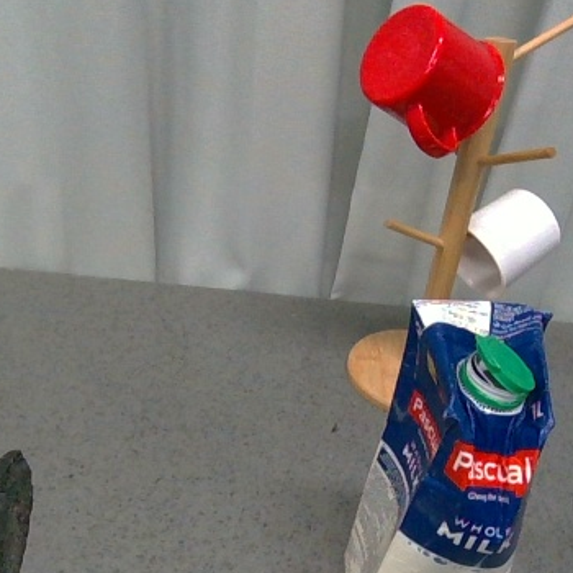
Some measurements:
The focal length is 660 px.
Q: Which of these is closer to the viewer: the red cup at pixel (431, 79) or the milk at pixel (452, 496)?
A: the milk
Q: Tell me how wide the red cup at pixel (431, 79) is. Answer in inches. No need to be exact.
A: 4 inches
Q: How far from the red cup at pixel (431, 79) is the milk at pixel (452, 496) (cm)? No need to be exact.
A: 26 centimetres
